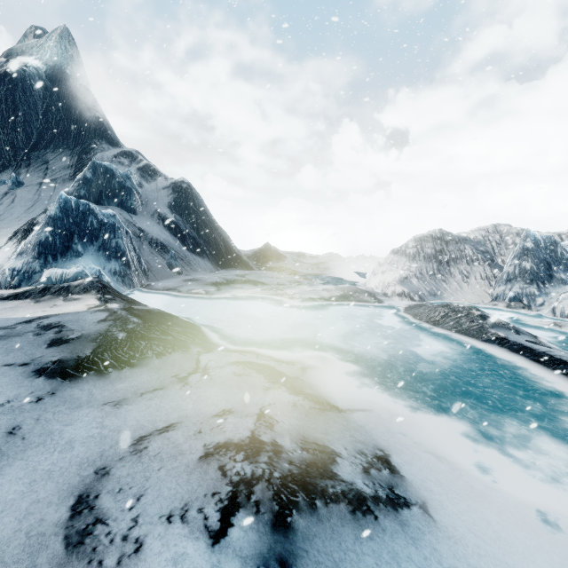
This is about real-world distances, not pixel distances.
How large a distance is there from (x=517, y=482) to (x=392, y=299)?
14.9 meters

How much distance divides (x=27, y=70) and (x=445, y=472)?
56125mm

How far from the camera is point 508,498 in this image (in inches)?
142

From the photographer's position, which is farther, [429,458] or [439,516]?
[429,458]

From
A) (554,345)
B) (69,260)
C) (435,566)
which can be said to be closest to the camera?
(435,566)

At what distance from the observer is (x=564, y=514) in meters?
3.46

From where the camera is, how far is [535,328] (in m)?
12.9

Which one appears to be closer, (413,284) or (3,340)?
(3,340)

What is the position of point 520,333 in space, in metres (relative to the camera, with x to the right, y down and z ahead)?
(8.76, 1.83, 10.52)

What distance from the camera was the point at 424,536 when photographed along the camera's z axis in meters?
2.92

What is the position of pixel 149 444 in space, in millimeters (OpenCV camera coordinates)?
(-1784, 2125, 3768)

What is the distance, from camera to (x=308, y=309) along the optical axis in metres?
14.9

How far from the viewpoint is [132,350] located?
6.74 metres

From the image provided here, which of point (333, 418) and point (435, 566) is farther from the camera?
point (333, 418)

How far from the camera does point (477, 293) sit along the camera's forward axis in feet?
65.1

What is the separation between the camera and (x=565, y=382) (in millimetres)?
7012

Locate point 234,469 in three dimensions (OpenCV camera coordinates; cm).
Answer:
(-56, 211, 323)

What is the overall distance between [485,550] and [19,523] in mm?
4605

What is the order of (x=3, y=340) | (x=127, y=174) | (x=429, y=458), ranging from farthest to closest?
(x=127, y=174)
(x=3, y=340)
(x=429, y=458)

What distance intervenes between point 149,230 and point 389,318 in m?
22.2

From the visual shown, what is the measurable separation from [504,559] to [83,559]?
3.89 m

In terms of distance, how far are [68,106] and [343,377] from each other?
162ft

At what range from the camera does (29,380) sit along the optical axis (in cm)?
529
